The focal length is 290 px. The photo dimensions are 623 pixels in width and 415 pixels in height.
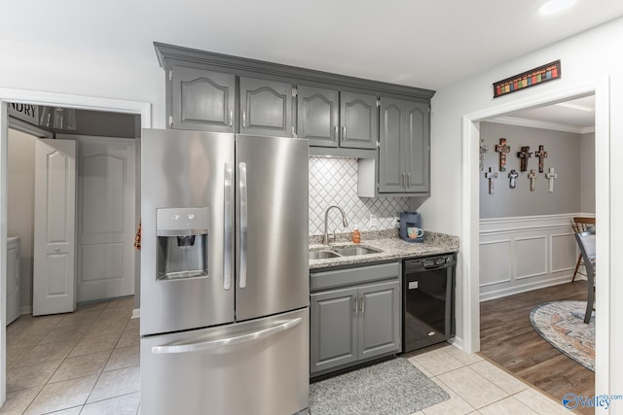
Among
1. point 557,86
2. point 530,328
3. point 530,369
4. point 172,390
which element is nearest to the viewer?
point 172,390

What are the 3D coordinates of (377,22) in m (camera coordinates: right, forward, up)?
(0.41, 1.80, 1.16)

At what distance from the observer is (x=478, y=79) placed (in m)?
2.57

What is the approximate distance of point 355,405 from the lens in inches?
79.0

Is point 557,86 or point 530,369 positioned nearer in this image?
point 557,86

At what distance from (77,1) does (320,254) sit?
7.76ft

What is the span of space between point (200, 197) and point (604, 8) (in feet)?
8.39

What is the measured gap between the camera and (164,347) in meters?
1.60

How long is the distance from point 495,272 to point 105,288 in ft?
17.6

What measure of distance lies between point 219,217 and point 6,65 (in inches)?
75.2

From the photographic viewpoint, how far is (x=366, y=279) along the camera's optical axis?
2.37m

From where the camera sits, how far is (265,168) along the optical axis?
5.93ft

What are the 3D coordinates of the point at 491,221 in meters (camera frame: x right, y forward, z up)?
(2.43, 3.89, -0.18)

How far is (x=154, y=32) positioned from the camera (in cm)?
188

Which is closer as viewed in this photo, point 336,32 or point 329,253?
point 336,32

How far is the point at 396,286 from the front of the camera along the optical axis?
2.50 meters

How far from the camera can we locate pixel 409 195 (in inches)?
118

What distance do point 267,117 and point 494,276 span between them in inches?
146

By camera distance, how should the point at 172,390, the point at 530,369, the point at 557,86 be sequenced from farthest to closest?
the point at 530,369 > the point at 557,86 > the point at 172,390

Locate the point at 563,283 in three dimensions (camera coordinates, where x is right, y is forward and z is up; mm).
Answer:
(3959, 4535, -1195)

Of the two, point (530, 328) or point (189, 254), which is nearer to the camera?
point (189, 254)

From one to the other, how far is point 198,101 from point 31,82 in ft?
3.80

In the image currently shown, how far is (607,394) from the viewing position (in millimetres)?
1766
